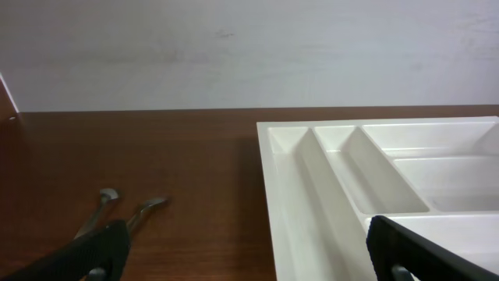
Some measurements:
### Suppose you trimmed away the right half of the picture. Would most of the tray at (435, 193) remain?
no

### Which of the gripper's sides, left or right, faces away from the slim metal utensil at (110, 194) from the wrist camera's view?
right

